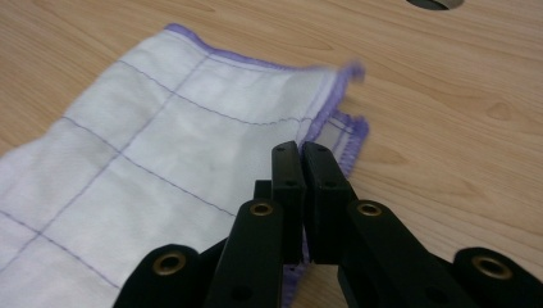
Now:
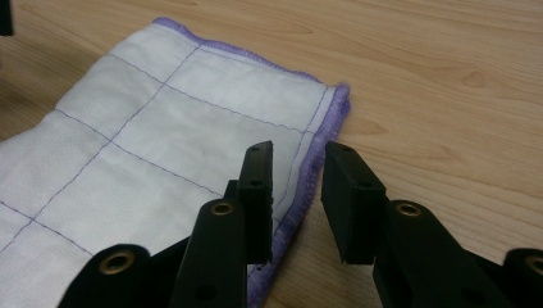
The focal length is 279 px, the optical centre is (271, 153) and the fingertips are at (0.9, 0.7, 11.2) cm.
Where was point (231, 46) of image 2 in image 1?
[241, 56]
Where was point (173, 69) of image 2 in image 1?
[183, 78]
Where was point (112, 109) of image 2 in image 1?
[122, 119]
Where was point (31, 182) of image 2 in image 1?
[39, 194]
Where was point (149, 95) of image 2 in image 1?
[158, 104]
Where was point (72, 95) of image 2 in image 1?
[81, 103]
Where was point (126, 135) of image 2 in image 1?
[136, 147]
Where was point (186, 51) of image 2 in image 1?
[196, 60]
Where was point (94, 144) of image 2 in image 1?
[104, 155]
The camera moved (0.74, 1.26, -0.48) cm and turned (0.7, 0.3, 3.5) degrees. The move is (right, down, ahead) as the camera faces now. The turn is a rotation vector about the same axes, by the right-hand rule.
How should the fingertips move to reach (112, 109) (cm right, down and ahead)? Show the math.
Match in image 1: (122, 119)
Lens distortion: small
With the camera's turn undone = (122, 119) rotated by (-0.7, -0.3, -3.5) degrees = (119, 132)
Disparity in y = 132 - 109 = 23 px
Pixels from centre = 132 - 153 = -21 px
Depth = (focal length * move down - pixels from centre * move ahead) / disparity = (279 * 1.26 - (-21) * (-0.48)) / 23 = (351.54 - 10.08) / 23 = 341.46 / 23 = 14.8 cm
Right of the camera = (x - centre x) * depth / focal length = (112 - 271) * 14.8 / 279 = -8.4 cm
Down from the camera = (y - centre y) * depth / focal length = (109 - 153) * 14.8 / 279 = -2.3 cm
From the fingertips = (right, down, depth) - fingertips = (-8.4, -2.3, 14.8) - (0.9, 0.7, 11.2) = (-9.3, -3.0, 3.6) cm
Is that point where the fingertips would close? no
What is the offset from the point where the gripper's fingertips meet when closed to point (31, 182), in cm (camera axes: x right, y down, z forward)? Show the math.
Match in image 1: (39, 194)
Lens distortion: small
With the camera's turn undone = (39, 194) rotated by (-0.7, -0.3, -3.5) degrees = (39, 212)
Disparity in y = 212 - 182 = 30 px
Pixels from centre = 212 - 153 = 59 px
Depth = (focal length * move down - pixels from centre * move ahead) / disparity = (279 * 1.26 - 59 * (-0.48)) / 30 = (351.54 - (-28.32)) / 30 = 379.86 / 30 = 12.7 cm
Right of the camera = (x - centre x) * depth / focal length = (31 - 271) * 12.7 / 279 = -10.9 cm
Down from the camera = (y - centre y) * depth / focal length = (182 - 153) * 12.7 / 279 = 1.3 cm
From the fingertips = (right, down, depth) - fingertips = (-10.9, 1.3, 12.7) - (0.9, 0.7, 11.2) = (-11.8, 0.6, 1.5) cm
Is that point where the fingertips would close? no
